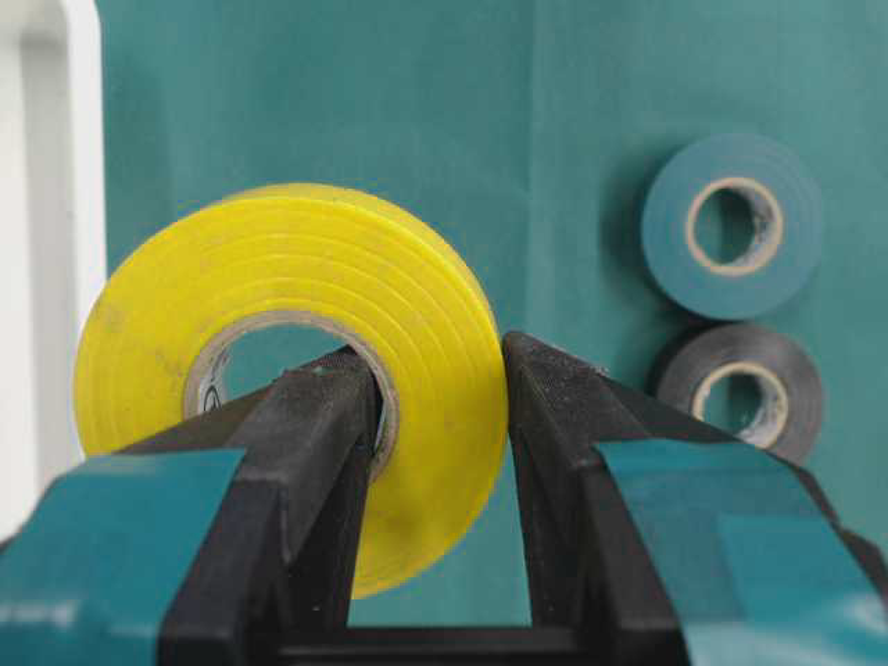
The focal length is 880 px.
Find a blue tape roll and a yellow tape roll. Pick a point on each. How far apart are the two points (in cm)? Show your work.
Blue tape roll: pixel (751, 165), depth ≈ 33.6 cm
Yellow tape roll: pixel (335, 260), depth ≈ 11.8 cm
Gap in the image plane ≈ 14.5 cm
Depth gap = 33.6 − 11.8 = 21.8 cm
Distance = √(gap in the image plane² + depth gap²) = √(14.5² + 21.8²) = 26.2 cm
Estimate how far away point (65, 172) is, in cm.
34.4
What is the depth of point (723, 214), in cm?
35.3
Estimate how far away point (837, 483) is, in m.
0.09
